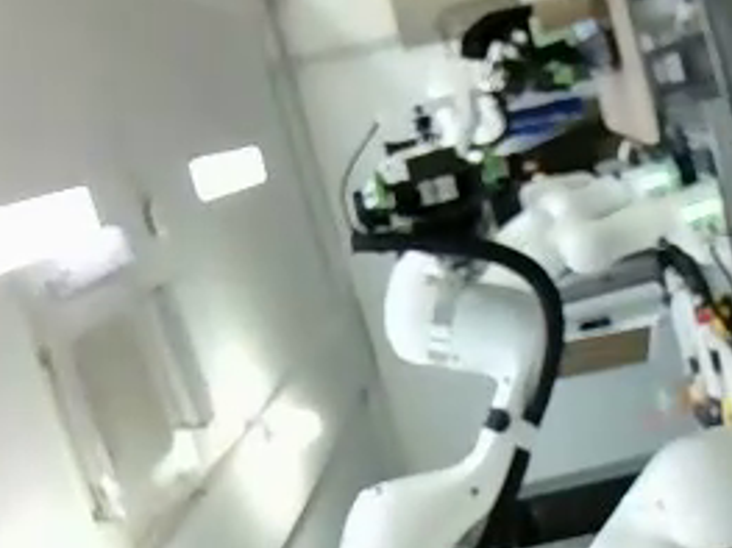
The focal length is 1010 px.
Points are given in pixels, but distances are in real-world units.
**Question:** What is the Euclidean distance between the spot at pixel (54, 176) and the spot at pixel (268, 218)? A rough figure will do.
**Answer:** 2.0m

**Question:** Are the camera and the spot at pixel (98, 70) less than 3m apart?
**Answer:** no

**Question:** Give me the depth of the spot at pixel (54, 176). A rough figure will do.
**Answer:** 3.2m

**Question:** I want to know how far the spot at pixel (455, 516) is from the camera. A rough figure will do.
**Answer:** 1.0m

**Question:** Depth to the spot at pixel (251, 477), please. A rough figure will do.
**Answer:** 4.0m

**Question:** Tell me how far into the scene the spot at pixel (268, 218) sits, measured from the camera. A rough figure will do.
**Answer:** 5.1m

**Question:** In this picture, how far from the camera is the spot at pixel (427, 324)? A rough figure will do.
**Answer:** 1.0m

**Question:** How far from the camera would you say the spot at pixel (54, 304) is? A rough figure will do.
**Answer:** 2.9m

